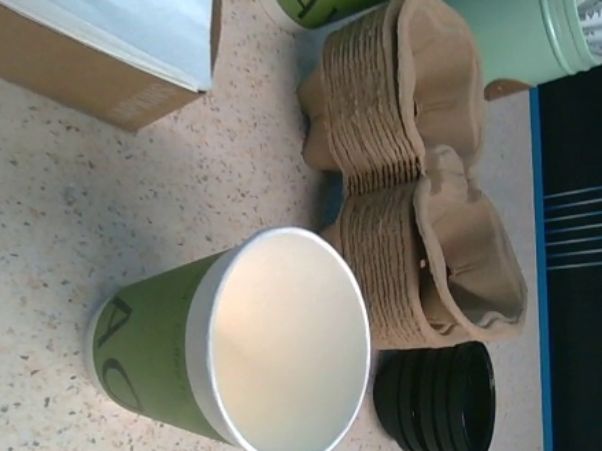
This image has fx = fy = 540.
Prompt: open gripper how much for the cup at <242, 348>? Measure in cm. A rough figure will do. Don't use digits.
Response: Eleven centimetres

